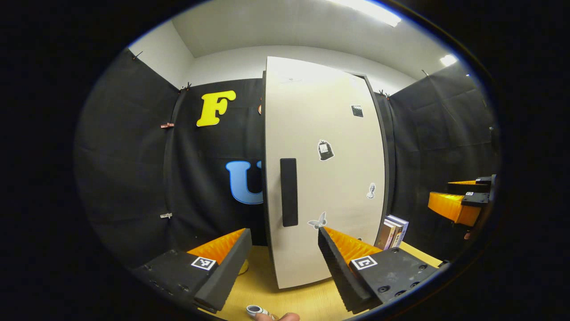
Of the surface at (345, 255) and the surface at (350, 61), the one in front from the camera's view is the surface at (345, 255).
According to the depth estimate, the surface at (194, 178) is 0.799 m from the camera.
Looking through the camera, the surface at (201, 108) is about 0.847 m away.
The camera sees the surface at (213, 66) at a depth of 0.909 m.
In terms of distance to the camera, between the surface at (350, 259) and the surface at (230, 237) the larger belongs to the surface at (230, 237).
